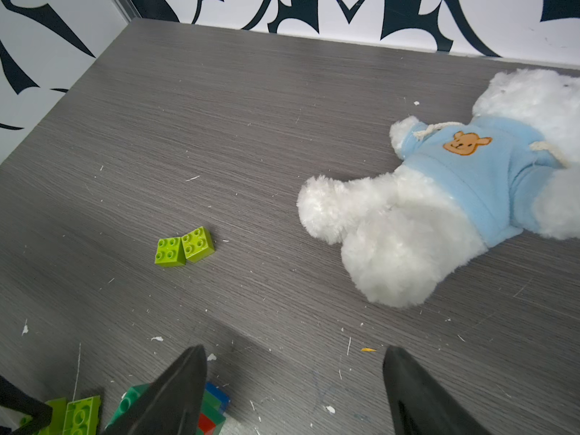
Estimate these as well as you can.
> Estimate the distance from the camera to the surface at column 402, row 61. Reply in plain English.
The depth of the surface at column 402, row 61 is 40.3 cm.
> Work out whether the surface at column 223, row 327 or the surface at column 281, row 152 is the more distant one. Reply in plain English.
Between the surface at column 223, row 327 and the surface at column 281, row 152, the object deeper in the scene is the surface at column 281, row 152.
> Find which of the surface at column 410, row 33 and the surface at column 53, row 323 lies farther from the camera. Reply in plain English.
Given the surface at column 410, row 33 and the surface at column 53, row 323, the farther one from the lens is the surface at column 410, row 33.
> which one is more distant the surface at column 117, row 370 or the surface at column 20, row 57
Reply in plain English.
Depth comparison of the surface at column 117, row 370 and the surface at column 20, row 57: the farther is the surface at column 20, row 57.
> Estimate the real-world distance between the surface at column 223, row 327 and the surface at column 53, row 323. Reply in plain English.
The distance from the surface at column 223, row 327 to the surface at column 53, row 323 is 25.3 cm.
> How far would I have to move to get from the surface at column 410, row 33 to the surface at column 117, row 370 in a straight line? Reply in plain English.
The surface at column 410, row 33 and the surface at column 117, row 370 sit about 63.8 cm from each other.
